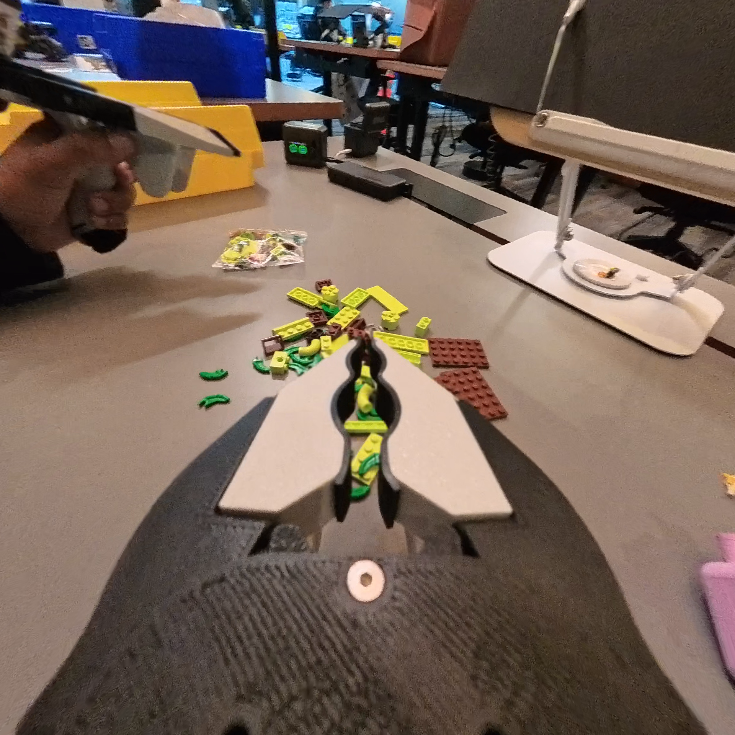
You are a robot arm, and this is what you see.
(1) distance pixel (x=313, y=202) and pixel (x=585, y=392)
[inches]
Solution: 17.2 inches
(2) How far is pixel (x=634, y=367) from where the picture was taken? [inches]
Solution: 10.6 inches
(3) pixel (x=585, y=392) vs pixel (x=340, y=49), which is further away
Solution: pixel (x=340, y=49)
(4) What's the z-distance of pixel (x=313, y=202) from the camera? [inches]
Solution: 18.5 inches
(5) Is pixel (x=240, y=388) more than 5.2 inches from where the picture was taken?
Solution: yes
